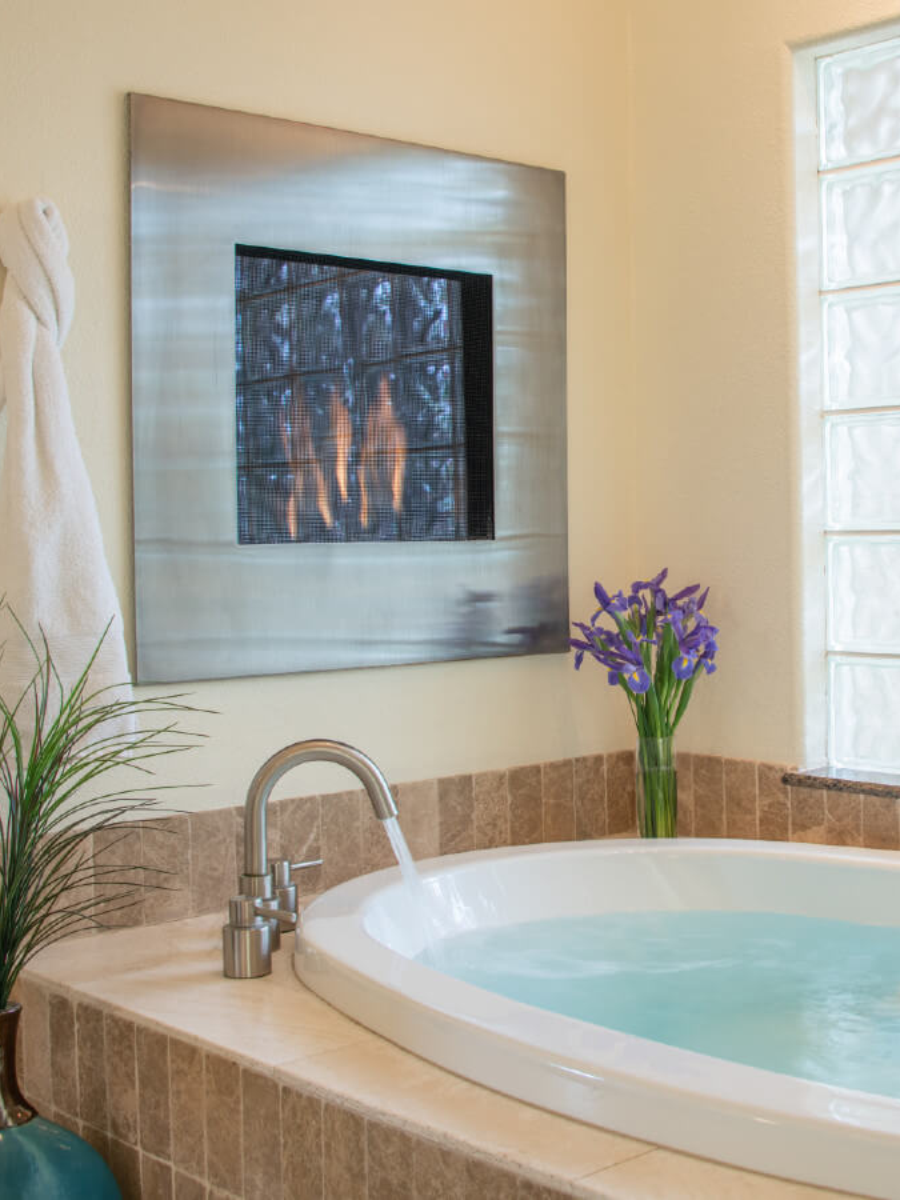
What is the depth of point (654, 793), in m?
2.94
